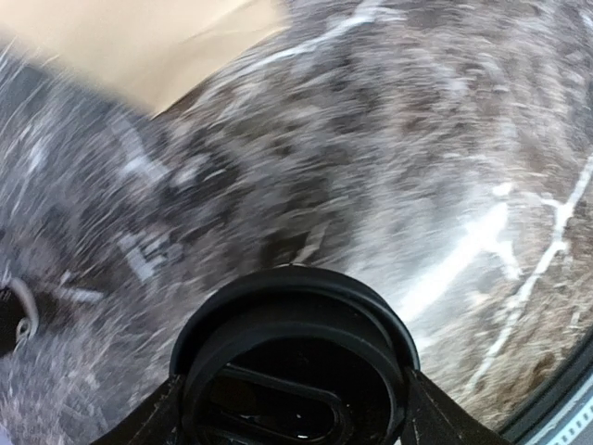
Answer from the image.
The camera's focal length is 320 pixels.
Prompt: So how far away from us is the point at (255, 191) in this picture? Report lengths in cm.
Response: 20.6 cm.

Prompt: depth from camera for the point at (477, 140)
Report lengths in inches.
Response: 7.5 in.

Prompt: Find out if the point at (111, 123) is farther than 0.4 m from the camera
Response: No.

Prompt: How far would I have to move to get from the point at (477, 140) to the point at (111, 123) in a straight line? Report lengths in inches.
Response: 10.7 in.

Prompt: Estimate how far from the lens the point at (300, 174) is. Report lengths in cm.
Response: 20.3 cm.

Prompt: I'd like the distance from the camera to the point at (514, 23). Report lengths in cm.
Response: 18.0 cm.

